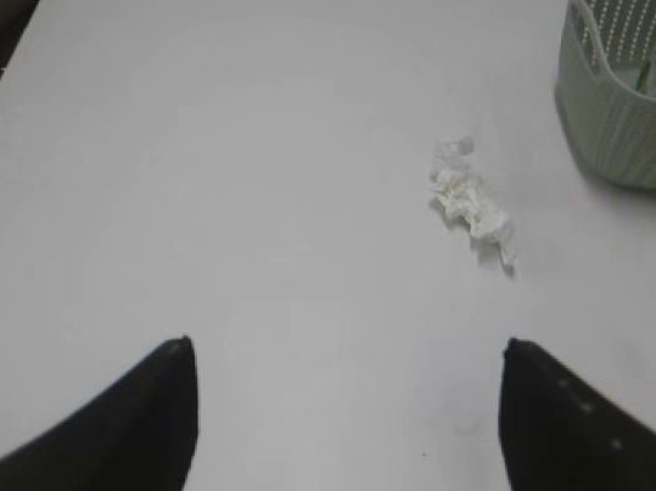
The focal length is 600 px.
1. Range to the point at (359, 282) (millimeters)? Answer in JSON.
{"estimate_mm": 390}
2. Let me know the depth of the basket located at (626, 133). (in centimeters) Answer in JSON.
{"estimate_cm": 36.9}
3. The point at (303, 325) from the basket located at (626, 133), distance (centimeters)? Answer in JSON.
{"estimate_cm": 23.3}
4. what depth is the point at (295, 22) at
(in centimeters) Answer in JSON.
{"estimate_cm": 54.6}
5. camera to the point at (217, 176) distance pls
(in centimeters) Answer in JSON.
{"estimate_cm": 44.5}
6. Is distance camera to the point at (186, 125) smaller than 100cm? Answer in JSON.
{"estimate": true}
